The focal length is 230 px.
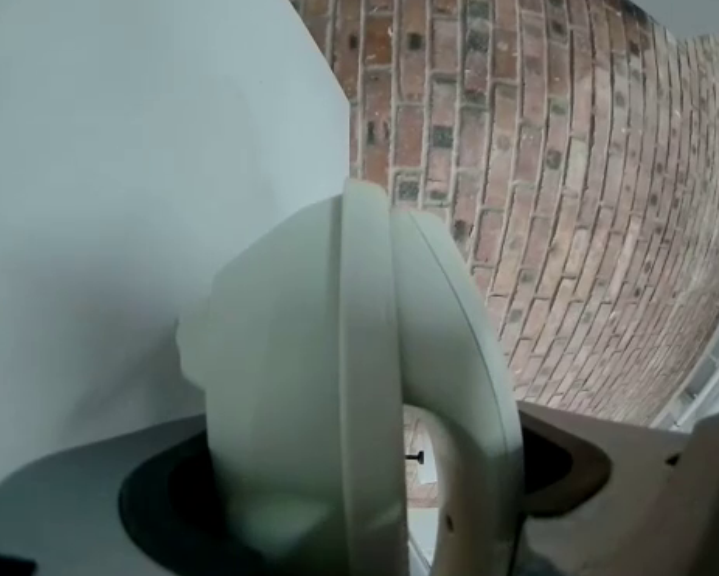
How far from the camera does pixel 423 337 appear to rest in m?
0.06

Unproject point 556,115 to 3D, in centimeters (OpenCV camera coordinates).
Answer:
(36.8, -33.4, 30.0)

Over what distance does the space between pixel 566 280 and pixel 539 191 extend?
0.23 metres

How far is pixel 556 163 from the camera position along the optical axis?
0.34 metres

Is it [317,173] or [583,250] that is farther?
[583,250]

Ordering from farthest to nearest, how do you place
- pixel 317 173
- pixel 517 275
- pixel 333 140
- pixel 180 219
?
pixel 517 275 → pixel 333 140 → pixel 317 173 → pixel 180 219

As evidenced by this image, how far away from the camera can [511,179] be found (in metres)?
0.37

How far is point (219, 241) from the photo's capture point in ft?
0.38

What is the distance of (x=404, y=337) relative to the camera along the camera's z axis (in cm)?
6.3

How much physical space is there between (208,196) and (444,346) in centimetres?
12.4

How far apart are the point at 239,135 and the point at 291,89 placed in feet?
0.29

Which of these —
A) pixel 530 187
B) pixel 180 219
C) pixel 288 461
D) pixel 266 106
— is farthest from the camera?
pixel 530 187

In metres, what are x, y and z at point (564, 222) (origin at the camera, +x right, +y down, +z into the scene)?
(0.429, -0.141, 0.385)

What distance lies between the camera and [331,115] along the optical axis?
274mm

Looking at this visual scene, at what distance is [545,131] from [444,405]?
1.747 ft

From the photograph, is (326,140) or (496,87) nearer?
(326,140)

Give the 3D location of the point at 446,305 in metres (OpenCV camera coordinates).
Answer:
(0.024, 0.005, 0.063)

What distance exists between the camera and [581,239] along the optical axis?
0.39 metres

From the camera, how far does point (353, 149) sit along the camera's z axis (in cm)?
39.0

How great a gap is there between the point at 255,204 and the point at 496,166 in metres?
0.42

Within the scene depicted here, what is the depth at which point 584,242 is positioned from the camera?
0.39 metres

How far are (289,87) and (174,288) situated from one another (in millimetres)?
179

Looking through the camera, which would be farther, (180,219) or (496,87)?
(496,87)
